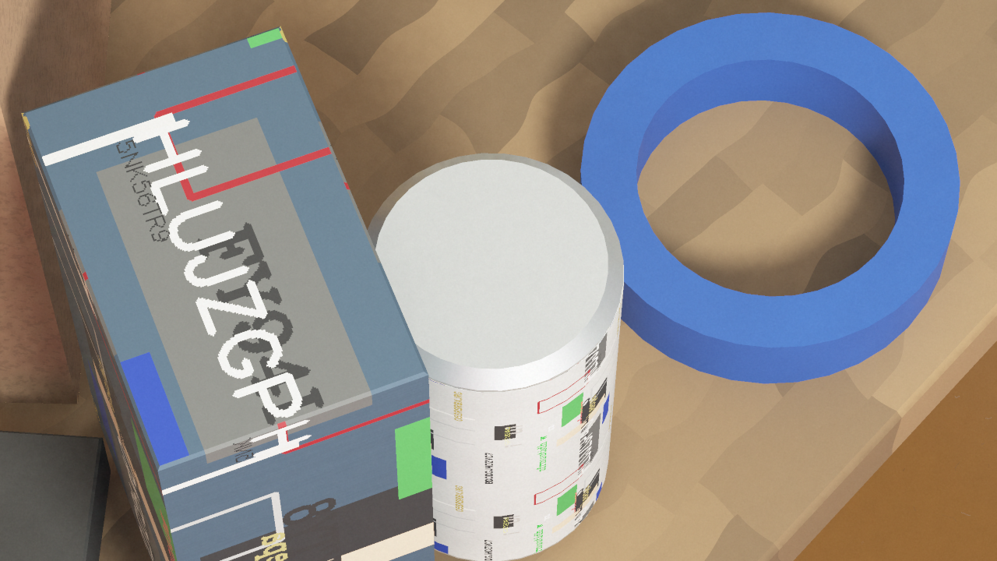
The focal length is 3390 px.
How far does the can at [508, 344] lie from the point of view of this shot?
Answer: approx. 32.6 in
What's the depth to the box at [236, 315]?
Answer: approx. 30.4 in
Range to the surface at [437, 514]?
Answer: approx. 35.7 in
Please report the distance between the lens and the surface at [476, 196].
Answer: approx. 33.3 in
